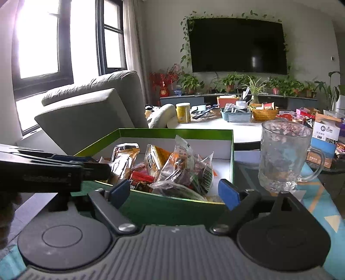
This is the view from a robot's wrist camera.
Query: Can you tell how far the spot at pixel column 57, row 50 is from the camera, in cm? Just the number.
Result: 99.3
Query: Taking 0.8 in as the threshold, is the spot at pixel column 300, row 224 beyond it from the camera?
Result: Yes.
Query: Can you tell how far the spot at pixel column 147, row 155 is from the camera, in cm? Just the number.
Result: 26.9
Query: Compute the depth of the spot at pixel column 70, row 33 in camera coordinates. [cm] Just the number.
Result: 111.0
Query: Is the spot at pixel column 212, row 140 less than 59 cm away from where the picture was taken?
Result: Yes.
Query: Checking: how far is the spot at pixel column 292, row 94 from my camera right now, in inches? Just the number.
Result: 74.6
